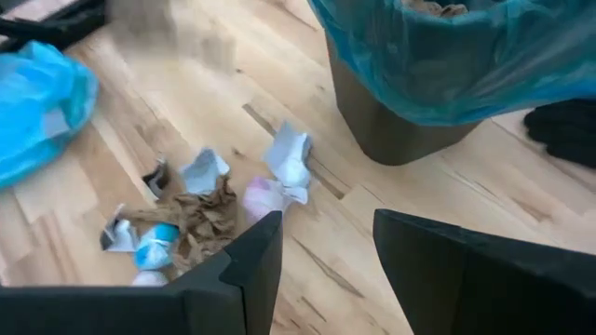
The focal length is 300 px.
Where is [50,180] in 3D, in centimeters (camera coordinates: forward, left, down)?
(41.1, 34.2, 1.5)

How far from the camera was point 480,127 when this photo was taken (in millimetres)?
384

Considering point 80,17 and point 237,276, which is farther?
point 80,17

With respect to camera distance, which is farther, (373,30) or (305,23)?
(305,23)

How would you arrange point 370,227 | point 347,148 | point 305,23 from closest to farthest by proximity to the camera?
point 370,227
point 347,148
point 305,23

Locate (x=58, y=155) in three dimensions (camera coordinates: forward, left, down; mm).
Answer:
(428, 345, -20)

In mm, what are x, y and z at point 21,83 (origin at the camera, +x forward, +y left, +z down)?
(423, 393, -123)

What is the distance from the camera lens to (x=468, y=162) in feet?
1.201

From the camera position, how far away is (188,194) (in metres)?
0.373

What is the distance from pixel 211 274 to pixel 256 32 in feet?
1.642

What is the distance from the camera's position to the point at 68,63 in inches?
18.21

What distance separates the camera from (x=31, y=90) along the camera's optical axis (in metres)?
0.420

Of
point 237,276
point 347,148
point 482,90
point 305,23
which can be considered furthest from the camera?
point 305,23

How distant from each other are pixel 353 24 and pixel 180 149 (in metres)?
0.298

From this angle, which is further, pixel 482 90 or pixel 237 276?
pixel 482 90

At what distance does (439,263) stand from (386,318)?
0.882 ft

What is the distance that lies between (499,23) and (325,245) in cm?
25.7

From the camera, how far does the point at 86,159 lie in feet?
1.379

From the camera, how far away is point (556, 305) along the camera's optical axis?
0.044 m

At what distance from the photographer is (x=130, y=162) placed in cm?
41.2

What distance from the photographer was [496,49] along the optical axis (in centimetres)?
16.3

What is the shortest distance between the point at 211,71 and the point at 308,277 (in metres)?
0.338

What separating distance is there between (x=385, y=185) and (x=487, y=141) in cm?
14.3
